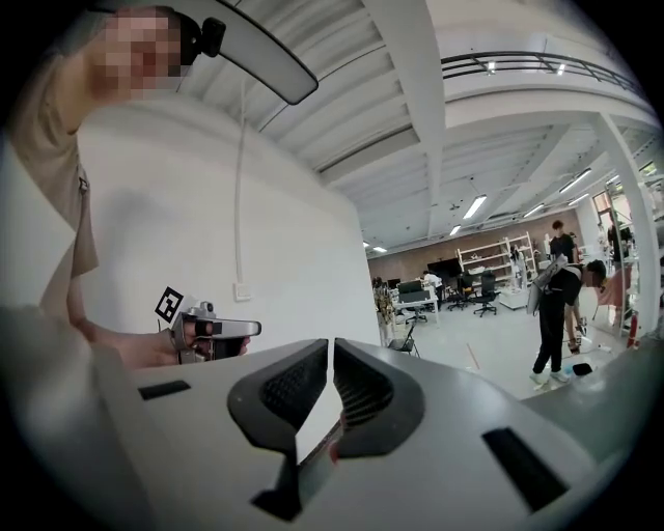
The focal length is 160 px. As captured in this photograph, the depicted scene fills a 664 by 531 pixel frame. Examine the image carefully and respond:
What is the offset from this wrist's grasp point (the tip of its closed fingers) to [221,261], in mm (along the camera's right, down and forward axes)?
(-527, -59, 572)

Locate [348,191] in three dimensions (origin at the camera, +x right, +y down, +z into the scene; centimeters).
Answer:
(26.2, -107.9, 222.4)

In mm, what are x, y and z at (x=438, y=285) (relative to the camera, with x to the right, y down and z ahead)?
(3637, 765, 4666)

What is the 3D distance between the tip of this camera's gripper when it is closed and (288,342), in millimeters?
941

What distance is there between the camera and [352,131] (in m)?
1.196

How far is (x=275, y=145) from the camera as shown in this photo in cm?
116.0

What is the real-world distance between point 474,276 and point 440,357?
3.901 m

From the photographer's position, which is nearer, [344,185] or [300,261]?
[300,261]

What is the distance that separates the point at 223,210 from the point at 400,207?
3.155m

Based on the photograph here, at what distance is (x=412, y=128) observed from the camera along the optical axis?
1.136 m

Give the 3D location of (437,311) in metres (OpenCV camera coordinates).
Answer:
(2.773, 1.264, 3.527)

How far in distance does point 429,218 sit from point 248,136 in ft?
13.846

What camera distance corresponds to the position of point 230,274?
0.707 metres

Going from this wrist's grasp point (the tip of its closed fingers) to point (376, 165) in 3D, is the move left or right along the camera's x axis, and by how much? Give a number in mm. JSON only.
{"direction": "right", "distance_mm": 478}

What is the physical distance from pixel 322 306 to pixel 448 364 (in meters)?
2.421

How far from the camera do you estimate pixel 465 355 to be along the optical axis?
6.377 ft

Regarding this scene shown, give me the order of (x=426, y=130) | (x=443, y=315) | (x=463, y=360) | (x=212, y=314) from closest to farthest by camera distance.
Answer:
(x=212, y=314) < (x=426, y=130) < (x=463, y=360) < (x=443, y=315)

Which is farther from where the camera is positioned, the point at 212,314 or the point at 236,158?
the point at 236,158

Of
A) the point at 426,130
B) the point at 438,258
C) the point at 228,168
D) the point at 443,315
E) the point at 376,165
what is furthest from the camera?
the point at 438,258

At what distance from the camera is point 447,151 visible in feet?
4.786

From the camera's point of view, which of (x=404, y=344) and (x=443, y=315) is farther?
(x=443, y=315)

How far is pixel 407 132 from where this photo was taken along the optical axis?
3.823ft

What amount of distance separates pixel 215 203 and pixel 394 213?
10.795 ft

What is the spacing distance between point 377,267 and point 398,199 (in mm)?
2766

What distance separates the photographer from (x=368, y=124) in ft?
3.720

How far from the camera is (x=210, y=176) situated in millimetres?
669

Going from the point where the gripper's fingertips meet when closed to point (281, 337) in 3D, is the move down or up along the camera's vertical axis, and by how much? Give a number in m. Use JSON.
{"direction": "down", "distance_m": 0.394}
